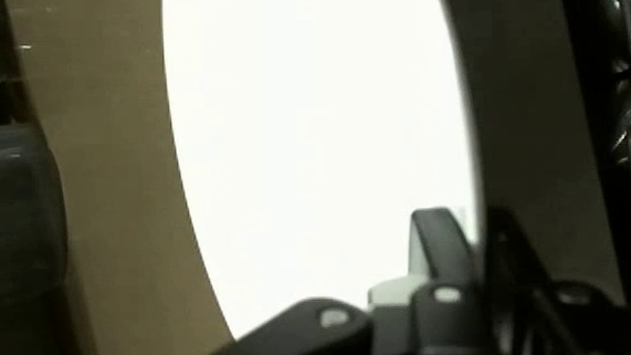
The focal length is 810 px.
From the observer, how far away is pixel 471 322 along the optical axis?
12.2 cm

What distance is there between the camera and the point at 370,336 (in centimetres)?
12.4

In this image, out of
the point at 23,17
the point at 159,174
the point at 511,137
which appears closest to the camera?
the point at 511,137

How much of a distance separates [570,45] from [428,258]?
0.098 m

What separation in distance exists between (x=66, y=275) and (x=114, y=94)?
0.259 m

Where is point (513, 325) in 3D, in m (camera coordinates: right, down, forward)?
(0.035, 0.026, 0.143)

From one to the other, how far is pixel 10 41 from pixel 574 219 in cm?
51.9

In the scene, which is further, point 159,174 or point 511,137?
point 159,174

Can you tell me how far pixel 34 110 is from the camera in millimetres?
608

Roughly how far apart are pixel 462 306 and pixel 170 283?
33.3cm

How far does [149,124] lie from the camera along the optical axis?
407mm

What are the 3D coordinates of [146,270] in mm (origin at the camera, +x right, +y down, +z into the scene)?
(-98, 54, 471)

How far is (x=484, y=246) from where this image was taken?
16.2cm

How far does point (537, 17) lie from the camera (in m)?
0.212

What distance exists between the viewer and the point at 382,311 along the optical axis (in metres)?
0.132

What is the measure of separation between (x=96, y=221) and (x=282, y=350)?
0.451 metres

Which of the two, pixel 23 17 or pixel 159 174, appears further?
pixel 23 17

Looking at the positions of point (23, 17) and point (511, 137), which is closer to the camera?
point (511, 137)

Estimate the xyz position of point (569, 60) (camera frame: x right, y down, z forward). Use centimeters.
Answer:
(6.8, -3.1, 21.7)

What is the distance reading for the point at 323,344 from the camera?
0.114m

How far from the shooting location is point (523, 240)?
0.501 ft

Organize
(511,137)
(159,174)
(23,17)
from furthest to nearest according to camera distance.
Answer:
(23,17) > (159,174) > (511,137)

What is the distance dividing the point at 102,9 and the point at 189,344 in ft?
0.603
